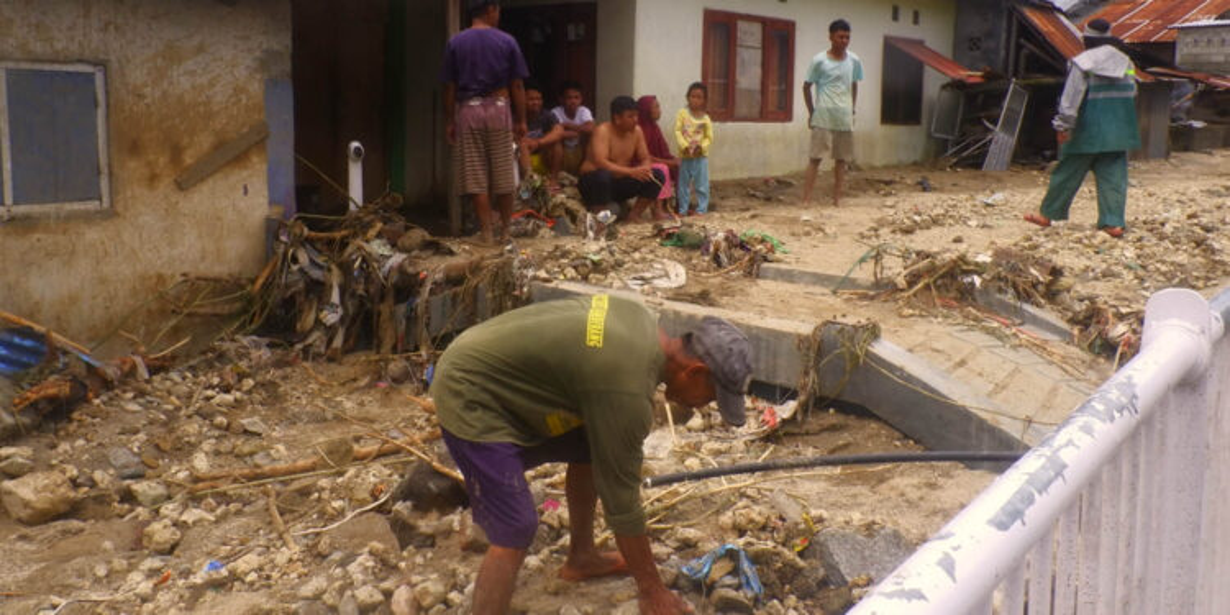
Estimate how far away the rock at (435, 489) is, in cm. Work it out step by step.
Opposite edges: (393, 496), (468, 496)
Physical size ≈ 31.0 cm
Apparent size = 468 - 393 = 75 px
Focal length ≈ 1110 px
Depth = focal length × physical size / apparent size = 1110 × 31.0 / 75 = 458.8 cm
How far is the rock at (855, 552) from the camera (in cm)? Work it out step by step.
Opposite edges: (810, 551), (913, 549)
Physical size ≈ 35.7 cm
Apparent size = √((913 - 810)² + (551 - 549)²) = 103 px
Depth = focal length × physical size / apparent size = 1110 × 35.7 / 103 = 384.7 cm
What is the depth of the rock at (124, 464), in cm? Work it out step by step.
Opposite edges: (108, 462), (143, 462)
Physical size ≈ 18.3 cm
Apparent size = 143 - 108 = 35 px
Depth = focal length × physical size / apparent size = 1110 × 18.3 / 35 = 580.4 cm
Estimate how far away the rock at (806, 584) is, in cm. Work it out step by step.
Opposite edges: (789, 584), (827, 584)
Physical size ≈ 12.6 cm
Apparent size = 827 - 789 = 38 px
Depth = focal length × physical size / apparent size = 1110 × 12.6 / 38 = 368.1 cm
